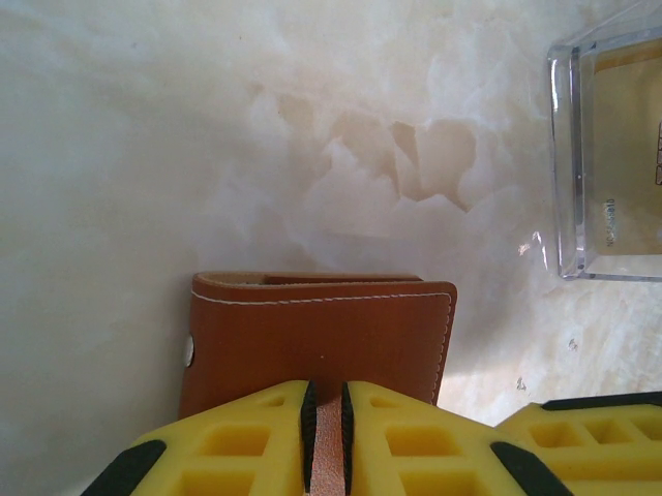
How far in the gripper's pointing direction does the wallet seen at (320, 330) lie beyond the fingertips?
Roughly 0.2 in ahead of the tips.

